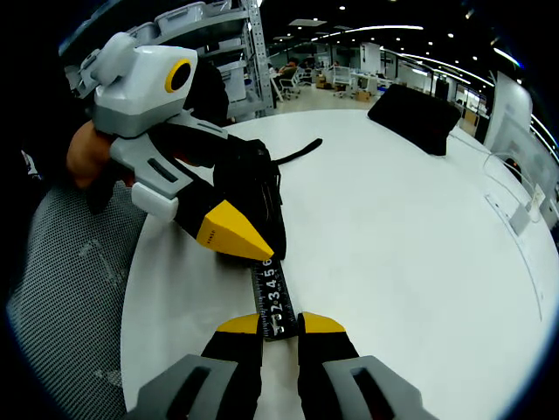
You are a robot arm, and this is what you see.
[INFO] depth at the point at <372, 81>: 261 centimeters
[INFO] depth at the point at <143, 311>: 13 centimeters
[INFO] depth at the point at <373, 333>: 11 centimeters
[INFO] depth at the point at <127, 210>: 22 centimeters
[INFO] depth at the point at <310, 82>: 378 centimeters
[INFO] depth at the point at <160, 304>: 14 centimeters
